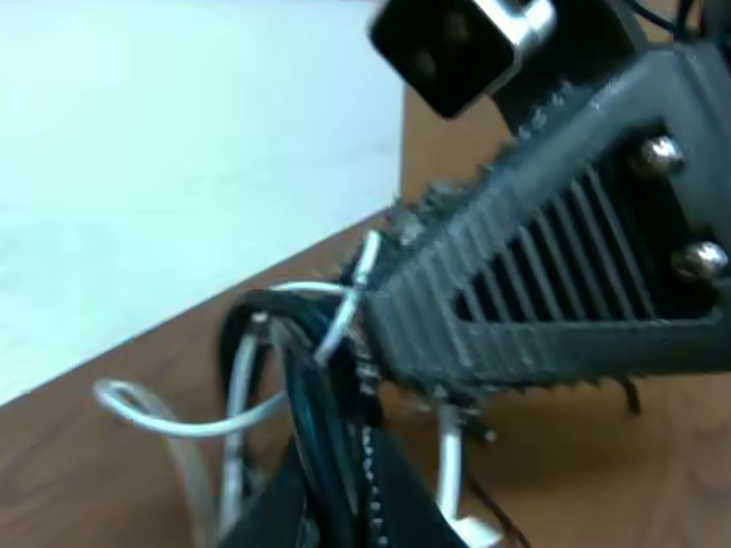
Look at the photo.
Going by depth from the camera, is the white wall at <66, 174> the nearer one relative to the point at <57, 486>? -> no
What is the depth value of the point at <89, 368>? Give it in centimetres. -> Maybe 51.9 centimetres.
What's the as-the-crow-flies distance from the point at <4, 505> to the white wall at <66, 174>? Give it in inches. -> About 10.9 inches.
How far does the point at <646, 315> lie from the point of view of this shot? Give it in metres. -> 0.101 metres, roughly.
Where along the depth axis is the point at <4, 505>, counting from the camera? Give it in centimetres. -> Its depth is about 37.2 centimetres.
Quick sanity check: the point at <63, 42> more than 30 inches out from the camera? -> no
